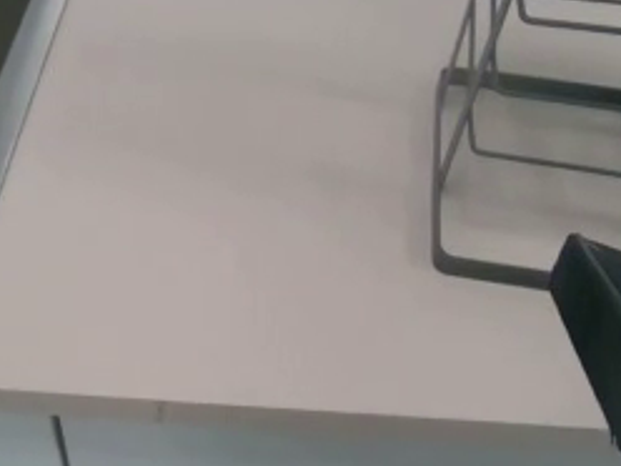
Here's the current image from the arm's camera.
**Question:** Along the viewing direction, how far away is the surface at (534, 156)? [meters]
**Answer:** Approx. 0.436 meters.

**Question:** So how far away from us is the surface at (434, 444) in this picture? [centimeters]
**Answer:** Approx. 34.9 centimeters.

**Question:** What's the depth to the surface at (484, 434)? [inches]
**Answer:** Approx. 13.3 inches.

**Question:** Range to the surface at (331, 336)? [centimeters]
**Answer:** Approx. 34.8 centimeters.

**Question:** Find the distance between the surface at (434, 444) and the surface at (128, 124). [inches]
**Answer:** Approx. 8.5 inches.

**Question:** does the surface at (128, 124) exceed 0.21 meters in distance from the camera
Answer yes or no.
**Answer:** Yes.

